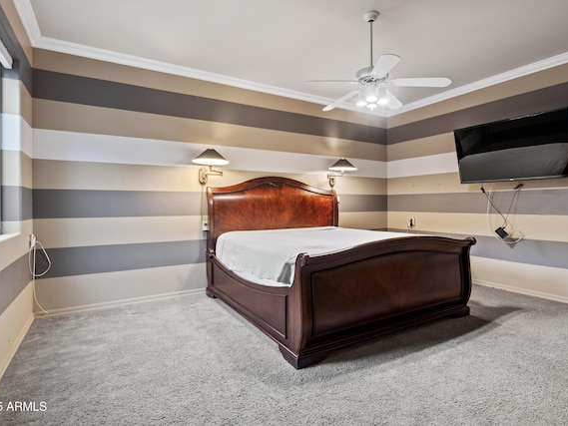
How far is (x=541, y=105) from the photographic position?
3.50 m

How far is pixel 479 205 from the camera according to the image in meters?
4.07

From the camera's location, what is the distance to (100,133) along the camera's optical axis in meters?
3.31

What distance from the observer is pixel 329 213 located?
4.64m

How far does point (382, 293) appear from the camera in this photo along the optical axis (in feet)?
7.97

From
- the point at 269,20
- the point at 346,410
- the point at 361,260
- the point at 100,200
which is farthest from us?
the point at 100,200

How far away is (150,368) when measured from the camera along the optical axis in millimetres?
2119

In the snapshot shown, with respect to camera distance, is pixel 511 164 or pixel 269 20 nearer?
pixel 269 20

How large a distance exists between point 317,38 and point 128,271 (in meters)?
2.98

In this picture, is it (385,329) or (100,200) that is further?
(100,200)

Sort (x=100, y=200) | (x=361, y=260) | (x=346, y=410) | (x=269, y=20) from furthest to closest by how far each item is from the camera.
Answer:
(x=100, y=200)
(x=269, y=20)
(x=361, y=260)
(x=346, y=410)

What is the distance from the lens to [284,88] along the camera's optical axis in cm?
426

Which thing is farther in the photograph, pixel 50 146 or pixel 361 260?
pixel 50 146

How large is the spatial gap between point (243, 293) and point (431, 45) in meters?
2.93

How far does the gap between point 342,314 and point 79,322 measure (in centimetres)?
232

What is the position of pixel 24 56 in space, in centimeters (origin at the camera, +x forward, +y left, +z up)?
(275, 212, 128)

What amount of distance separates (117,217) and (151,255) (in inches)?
20.6

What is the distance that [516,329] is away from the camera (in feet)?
8.64

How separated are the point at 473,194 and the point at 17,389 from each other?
4.69m

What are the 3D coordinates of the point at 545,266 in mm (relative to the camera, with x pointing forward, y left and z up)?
(3476, -2850, -588)

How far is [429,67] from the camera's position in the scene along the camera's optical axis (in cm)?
359

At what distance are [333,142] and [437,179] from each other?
5.13 feet

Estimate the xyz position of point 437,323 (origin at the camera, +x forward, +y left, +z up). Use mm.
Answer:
(2780, -1326, -955)
